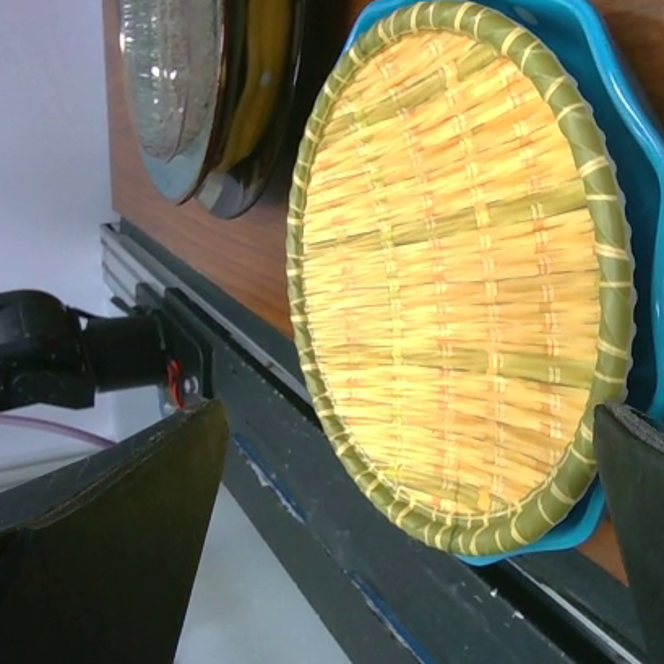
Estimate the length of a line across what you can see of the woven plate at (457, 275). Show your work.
True size ≈ 16.5 cm
Edges: (461, 2), (461, 554)
Size in the image = 554 - 2 = 552 px
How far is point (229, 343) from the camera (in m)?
0.457
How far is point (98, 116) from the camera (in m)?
0.715
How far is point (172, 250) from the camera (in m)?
0.551
